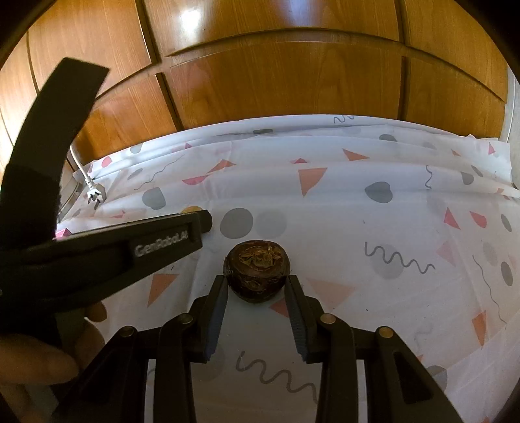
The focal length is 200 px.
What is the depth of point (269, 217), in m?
0.172
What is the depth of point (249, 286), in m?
0.117
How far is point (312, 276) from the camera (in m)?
0.133
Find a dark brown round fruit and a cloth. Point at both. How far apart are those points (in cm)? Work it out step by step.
Dark brown round fruit: pixel (257, 267), depth ≈ 12.0 cm
Cloth: pixel (396, 222), depth ≈ 14.4 cm
Difference in the image plane ≈ 12.6 cm
Depth difference = 14.4 − 12.0 = 2.4 cm
Straight-line distance = √(difference in the image plane² + depth difference²) = √(12.6² + 2.4²) = 12.8 cm
